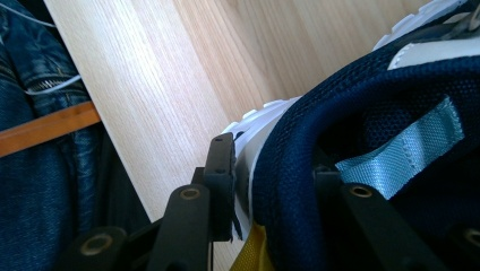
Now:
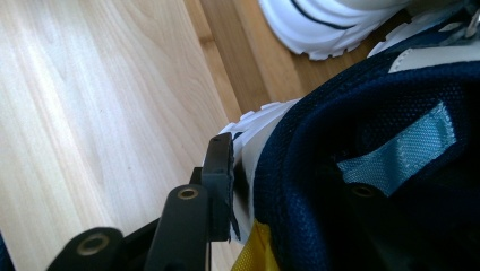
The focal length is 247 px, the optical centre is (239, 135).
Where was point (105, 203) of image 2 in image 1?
[245, 41]
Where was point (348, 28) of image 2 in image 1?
out of view
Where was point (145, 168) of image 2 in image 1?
out of view
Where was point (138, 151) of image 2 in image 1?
out of view
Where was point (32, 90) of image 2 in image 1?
out of view
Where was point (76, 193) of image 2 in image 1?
[195, 26]
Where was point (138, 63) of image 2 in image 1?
out of view
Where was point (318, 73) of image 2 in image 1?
out of view
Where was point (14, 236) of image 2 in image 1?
[110, 102]
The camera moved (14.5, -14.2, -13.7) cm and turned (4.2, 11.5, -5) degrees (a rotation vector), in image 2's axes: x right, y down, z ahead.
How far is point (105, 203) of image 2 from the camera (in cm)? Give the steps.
Same point in image 1: (245, 41)
Lens distortion: small
Corrected for the turn = (245, 41) rotated by (-4.2, -11.5, 5) degrees = (203, 59)
Parallax in y = 59 − 203 = -144 px
Pixels from centre = 59 − 135 = -76 px
Depth = (focal length × move down − pixels from centre × move ahead) / parallax = (247 × (-14.2) − (-76) × (-13.7)) / (-144) = (-3507.4 − 1041.2) / (-144) = -4548.6 / (-144) = 31.6 cm
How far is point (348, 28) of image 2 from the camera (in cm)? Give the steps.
Same point in image 1: out of view, so can't triangulate
Estimated depth ≈ 14.1 cm
